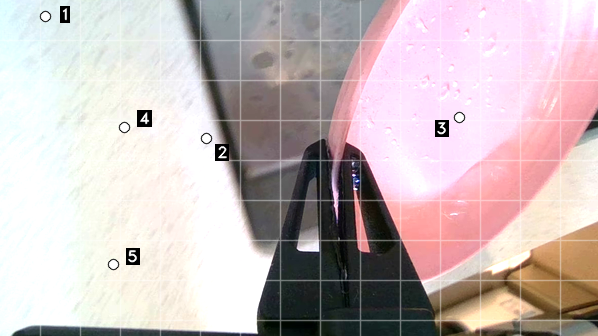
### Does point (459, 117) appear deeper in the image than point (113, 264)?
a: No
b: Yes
a

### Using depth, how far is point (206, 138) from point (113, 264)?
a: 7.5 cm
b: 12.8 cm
b

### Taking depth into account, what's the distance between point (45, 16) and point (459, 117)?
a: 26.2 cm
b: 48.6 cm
a

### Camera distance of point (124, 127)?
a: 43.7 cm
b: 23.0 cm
b

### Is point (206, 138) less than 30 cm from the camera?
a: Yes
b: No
a

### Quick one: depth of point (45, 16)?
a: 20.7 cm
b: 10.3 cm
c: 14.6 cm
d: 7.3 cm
a

